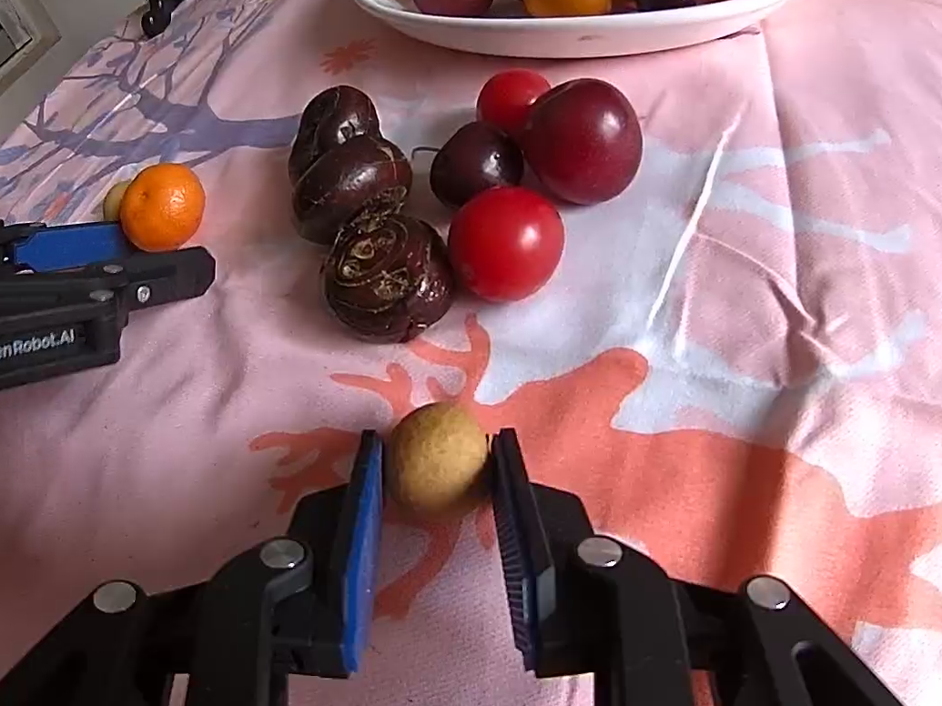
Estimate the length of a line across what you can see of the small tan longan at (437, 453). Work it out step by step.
Actual span ≈ 2.4 cm
Endpoints: (436, 517), (438, 403)
Span in the image = √((438 - 436)² + (517 - 403)²) = 114 px
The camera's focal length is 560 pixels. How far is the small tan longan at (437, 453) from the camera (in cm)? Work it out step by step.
Depth = focal length × actual span / span in the image = 560 × 2.4 / 114 = 11.8 cm
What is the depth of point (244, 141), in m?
0.25
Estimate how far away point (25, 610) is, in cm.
12.9
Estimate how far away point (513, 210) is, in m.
0.14
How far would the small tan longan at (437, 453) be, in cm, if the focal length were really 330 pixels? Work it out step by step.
Depth = focal length × actual span / span in the image = 330 × 2.4 / 114 = 6.9 cm
